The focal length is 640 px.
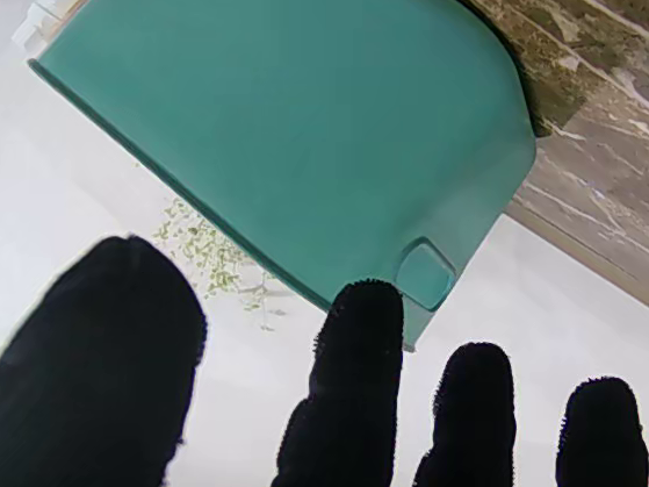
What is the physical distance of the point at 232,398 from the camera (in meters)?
0.69

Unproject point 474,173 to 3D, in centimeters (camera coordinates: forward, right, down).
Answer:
(31.5, 7.6, -3.4)

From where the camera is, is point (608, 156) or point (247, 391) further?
point (247, 391)

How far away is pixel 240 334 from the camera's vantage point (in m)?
0.72

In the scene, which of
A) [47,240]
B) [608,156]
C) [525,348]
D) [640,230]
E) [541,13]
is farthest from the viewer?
[47,240]

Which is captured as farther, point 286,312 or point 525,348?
point 286,312

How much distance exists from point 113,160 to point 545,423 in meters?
0.61

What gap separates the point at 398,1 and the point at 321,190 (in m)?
0.09

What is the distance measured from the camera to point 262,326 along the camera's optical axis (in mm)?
708

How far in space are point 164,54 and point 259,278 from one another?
0.42m

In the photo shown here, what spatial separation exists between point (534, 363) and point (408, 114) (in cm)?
38.2

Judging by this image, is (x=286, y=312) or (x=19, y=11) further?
(x=19, y=11)

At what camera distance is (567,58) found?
0.27 m

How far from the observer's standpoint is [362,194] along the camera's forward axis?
27.7 centimetres

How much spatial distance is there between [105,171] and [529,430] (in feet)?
1.98

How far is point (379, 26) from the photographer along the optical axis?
0.29 m

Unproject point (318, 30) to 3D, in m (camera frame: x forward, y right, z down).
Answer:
(0.302, -0.001, -0.095)

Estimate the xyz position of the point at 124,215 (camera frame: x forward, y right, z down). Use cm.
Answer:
(81.0, -23.5, -3.1)

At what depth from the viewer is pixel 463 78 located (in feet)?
0.94

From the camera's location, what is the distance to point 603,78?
10.36 inches

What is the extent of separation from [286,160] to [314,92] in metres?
0.03

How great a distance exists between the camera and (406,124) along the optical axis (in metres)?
0.28

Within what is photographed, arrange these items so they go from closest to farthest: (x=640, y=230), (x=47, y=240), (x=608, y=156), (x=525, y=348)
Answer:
(x=608, y=156) < (x=640, y=230) < (x=525, y=348) < (x=47, y=240)
